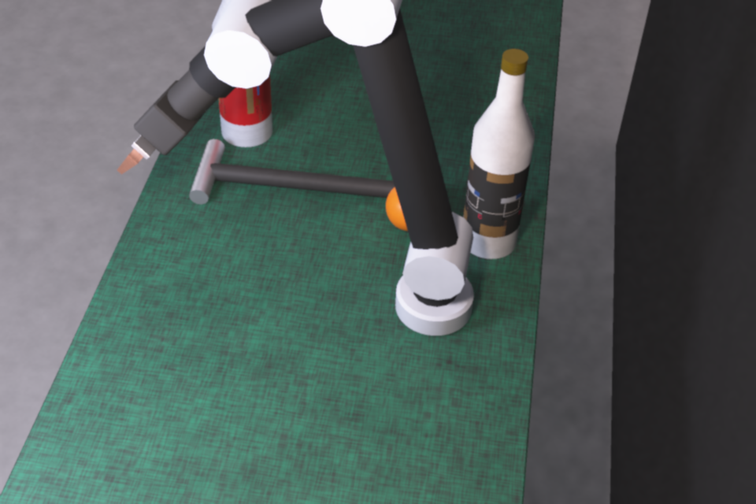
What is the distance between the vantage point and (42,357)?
2.284 metres

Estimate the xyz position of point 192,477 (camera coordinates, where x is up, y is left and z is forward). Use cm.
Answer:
(-25.1, 20.6, 123.0)

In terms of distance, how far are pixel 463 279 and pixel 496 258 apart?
0.183m

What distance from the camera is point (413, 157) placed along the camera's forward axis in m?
1.212

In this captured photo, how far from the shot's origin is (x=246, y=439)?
4.159 ft

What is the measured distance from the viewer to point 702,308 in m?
1.490

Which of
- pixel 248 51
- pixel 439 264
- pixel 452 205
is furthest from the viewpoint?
pixel 452 205

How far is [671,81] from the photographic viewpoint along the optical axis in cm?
204.2

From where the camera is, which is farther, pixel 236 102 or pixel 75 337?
pixel 236 102

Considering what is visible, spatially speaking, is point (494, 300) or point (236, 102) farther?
point (236, 102)

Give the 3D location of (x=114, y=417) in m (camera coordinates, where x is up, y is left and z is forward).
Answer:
(-0.192, 0.305, 1.283)

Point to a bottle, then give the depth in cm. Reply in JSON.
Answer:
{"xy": [500, 164], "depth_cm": 136.4}

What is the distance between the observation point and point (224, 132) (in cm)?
162.9

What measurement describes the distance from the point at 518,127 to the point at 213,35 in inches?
15.33

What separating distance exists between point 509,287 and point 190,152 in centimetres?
51.3

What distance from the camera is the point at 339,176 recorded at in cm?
155.1

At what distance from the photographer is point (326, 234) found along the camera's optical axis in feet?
4.940

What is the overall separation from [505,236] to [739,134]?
1.064 feet
